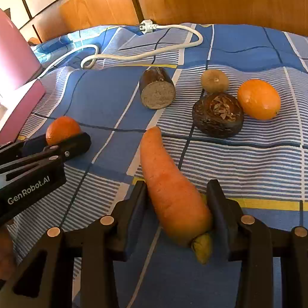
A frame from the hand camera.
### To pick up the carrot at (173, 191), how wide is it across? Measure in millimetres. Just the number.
27

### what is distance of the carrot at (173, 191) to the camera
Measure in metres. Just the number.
0.099

